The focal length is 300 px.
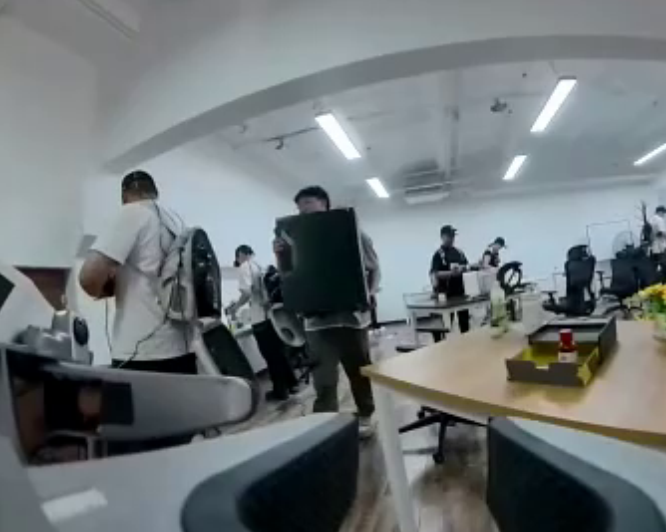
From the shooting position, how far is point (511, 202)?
16.933ft

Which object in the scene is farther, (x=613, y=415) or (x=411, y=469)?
(x=411, y=469)

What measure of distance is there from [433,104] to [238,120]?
3.022 metres

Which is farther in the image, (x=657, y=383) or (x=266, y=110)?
(x=266, y=110)

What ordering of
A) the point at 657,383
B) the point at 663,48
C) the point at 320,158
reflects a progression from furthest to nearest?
1. the point at 320,158
2. the point at 663,48
3. the point at 657,383

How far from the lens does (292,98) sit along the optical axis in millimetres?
1687

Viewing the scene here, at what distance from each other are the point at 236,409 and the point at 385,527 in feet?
4.446

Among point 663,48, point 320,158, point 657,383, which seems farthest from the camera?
point 320,158

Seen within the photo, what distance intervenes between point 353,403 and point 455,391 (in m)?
2.136

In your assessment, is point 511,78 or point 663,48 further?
point 511,78

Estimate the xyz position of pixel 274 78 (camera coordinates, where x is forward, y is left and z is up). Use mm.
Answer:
(1556, 364, 1010)

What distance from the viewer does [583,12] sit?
937mm

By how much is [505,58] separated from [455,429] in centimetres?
225.9

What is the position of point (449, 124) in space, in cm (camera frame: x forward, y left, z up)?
(427.7, -174.1, 229.0)

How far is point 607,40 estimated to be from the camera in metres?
0.922

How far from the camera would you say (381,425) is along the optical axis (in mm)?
951

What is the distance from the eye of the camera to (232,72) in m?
1.673

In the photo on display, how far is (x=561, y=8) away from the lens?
0.985m

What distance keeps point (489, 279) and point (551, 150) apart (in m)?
4.323

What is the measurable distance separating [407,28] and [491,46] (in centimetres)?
43.9

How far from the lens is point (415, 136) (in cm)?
467.8

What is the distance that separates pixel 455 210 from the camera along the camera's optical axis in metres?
5.593

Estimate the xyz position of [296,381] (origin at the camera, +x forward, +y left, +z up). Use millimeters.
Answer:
(3316, 444, -1271)
